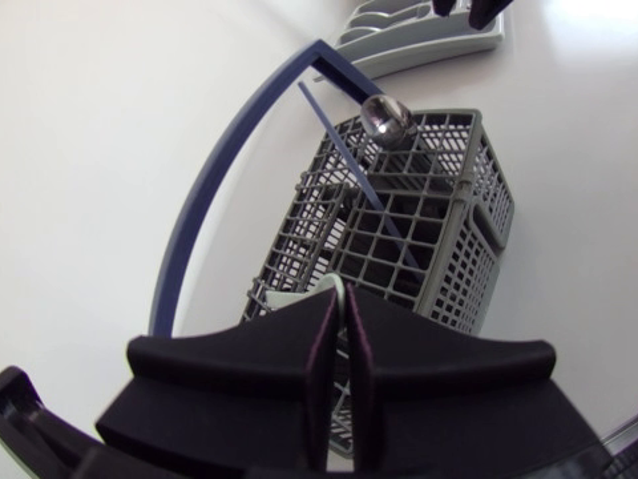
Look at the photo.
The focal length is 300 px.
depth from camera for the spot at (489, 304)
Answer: Approximately 0.216 metres
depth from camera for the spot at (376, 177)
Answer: Approximately 0.195 metres
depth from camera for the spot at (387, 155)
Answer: Approximately 0.192 metres
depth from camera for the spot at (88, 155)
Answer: Approximately 0.472 metres
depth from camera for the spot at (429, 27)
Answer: Approximately 0.373 metres
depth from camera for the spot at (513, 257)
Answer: Approximately 0.215 metres
